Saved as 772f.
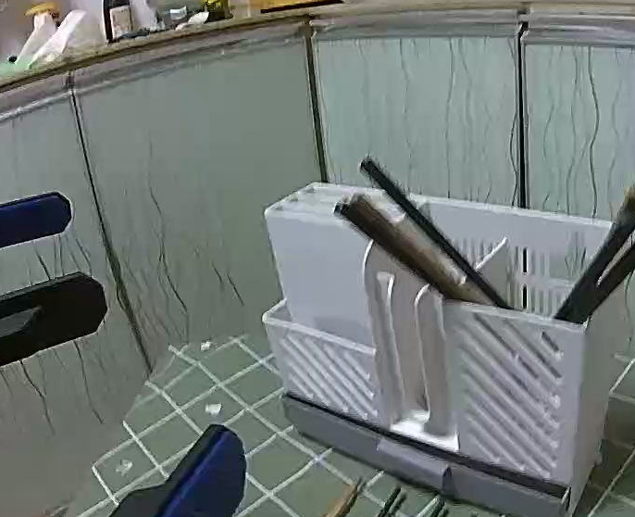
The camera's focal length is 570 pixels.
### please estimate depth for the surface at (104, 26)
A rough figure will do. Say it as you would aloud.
One hundred twenty-seven centimetres.

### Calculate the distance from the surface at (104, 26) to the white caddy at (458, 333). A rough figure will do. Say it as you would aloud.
One hundred thirty centimetres.

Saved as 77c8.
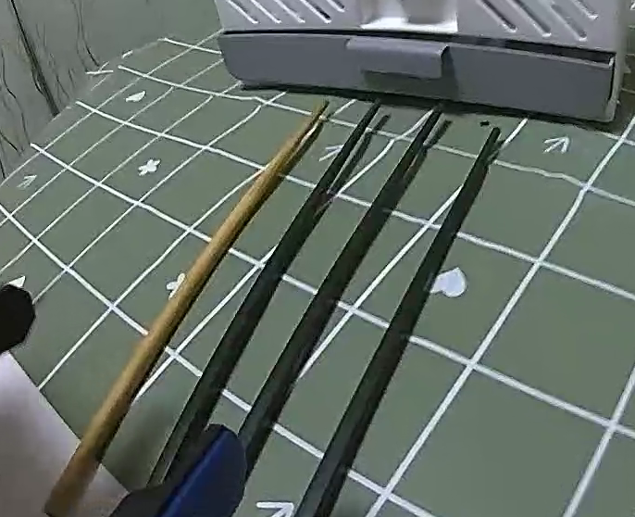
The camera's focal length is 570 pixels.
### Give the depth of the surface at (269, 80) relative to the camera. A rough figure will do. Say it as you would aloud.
Thirty-four centimetres.

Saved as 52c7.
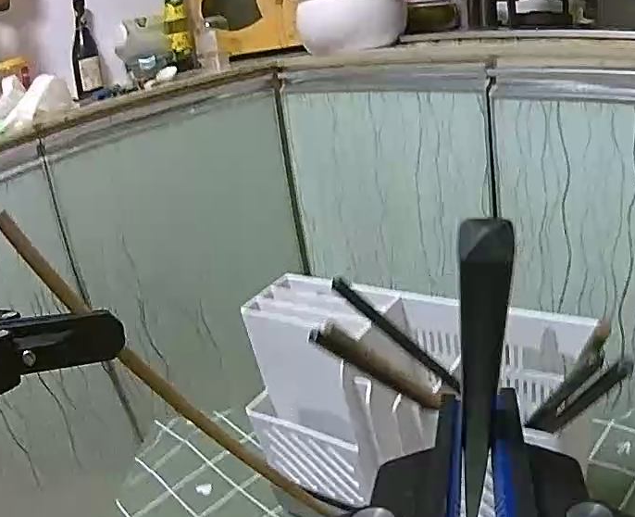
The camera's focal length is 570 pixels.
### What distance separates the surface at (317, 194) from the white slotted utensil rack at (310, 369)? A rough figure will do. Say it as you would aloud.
Sixty-eight centimetres.

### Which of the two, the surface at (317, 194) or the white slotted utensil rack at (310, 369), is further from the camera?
The surface at (317, 194).

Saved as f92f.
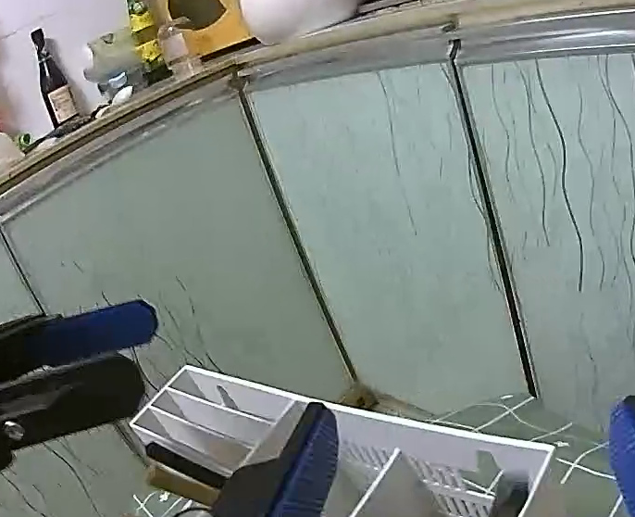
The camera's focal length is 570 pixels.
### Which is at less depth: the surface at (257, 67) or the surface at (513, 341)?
The surface at (513, 341).

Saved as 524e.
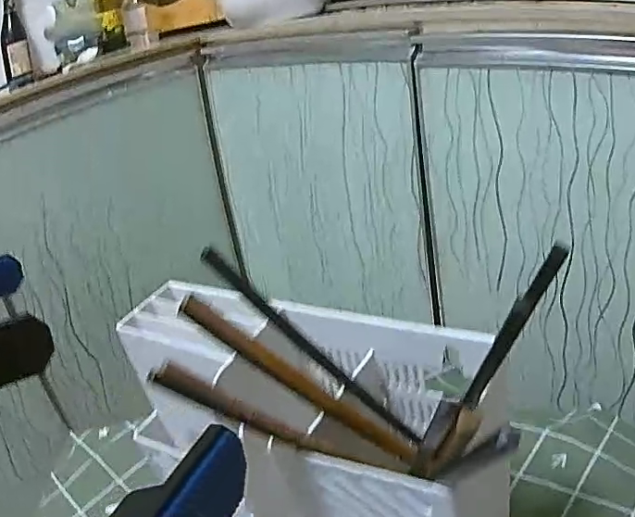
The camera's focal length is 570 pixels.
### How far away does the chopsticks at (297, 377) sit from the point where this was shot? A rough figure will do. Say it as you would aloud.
Twenty-six centimetres.

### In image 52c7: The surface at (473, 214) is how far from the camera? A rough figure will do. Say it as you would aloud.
Seventy-eight centimetres.

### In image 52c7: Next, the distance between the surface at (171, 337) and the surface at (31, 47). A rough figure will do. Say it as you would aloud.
Eighty centimetres.

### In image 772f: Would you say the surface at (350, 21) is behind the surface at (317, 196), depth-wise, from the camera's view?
Yes.

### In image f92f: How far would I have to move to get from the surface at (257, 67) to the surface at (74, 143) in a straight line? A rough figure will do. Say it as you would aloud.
Thirty centimetres.

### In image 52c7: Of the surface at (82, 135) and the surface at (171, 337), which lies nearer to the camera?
The surface at (82, 135).

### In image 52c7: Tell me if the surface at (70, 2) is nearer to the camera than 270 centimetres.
Yes.

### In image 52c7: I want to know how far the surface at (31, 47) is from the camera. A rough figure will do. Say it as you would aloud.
One hundred nineteen centimetres.

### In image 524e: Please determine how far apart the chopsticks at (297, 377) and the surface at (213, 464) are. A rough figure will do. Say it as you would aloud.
Sixteen centimetres.

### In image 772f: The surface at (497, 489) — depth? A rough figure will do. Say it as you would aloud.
Thirty-three centimetres.

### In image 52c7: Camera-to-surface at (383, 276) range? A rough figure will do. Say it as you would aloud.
Ninety-eight centimetres.

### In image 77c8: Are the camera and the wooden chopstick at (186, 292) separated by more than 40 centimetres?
No.

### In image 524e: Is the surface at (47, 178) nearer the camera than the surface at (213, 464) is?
No.

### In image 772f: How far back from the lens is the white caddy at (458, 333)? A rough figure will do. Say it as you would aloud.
Thirty centimetres.

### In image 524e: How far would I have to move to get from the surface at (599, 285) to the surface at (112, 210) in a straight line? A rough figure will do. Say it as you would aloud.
Seventy-four centimetres.

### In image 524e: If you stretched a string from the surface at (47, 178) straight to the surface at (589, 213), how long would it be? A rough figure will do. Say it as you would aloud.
Seventy-five centimetres.

